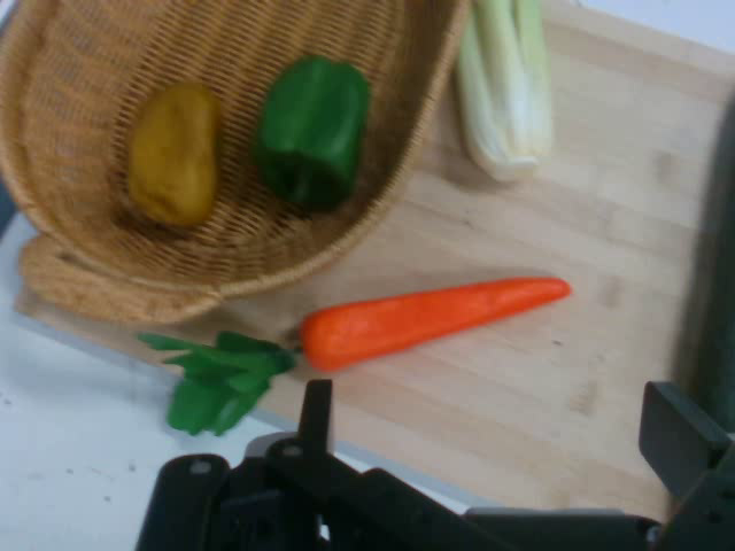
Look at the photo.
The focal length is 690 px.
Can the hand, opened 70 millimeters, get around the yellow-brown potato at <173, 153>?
yep
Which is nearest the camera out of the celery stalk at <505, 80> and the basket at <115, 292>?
the basket
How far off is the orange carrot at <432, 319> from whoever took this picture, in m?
0.426 meters
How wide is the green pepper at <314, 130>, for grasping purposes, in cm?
6.4 centimeters
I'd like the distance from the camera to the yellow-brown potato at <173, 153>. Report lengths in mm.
426 millimeters
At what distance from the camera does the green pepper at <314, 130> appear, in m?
0.411 meters
